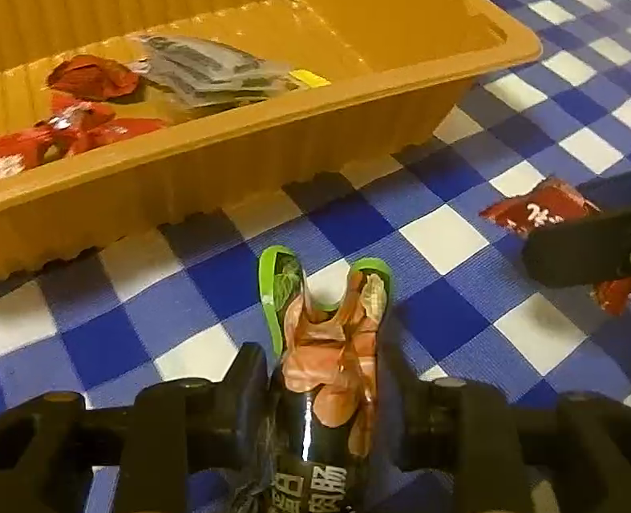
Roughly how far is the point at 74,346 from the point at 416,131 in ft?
0.562

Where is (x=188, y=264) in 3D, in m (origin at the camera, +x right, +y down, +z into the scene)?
(-0.049, 0.003, 0.230)

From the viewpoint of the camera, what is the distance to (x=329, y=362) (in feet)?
0.481

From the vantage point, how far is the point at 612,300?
6.38 inches

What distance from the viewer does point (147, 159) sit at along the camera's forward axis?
6.93 inches

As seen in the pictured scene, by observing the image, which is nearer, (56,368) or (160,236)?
(56,368)

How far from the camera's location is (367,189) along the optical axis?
260 millimetres

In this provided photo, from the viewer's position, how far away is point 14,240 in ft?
0.644

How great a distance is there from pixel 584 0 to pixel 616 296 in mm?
341

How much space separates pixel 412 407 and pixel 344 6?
0.284 m

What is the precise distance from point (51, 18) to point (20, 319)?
0.191 m

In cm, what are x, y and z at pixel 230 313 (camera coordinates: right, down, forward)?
(-3.1, 2.1, 21.7)

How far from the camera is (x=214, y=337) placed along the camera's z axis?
0.210m

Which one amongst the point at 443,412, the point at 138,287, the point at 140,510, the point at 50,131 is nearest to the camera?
the point at 140,510

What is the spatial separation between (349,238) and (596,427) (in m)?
0.165

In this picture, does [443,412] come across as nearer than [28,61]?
Yes

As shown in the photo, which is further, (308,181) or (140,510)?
(308,181)

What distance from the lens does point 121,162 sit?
172mm

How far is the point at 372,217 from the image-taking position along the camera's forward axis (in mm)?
249

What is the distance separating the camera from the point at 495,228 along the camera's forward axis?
0.811 feet

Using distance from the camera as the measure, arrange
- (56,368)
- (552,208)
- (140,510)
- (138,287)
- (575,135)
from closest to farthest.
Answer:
(140,510), (552,208), (56,368), (138,287), (575,135)

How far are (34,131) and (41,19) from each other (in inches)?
4.16

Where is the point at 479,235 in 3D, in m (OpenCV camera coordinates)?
(0.068, -0.008, 0.244)
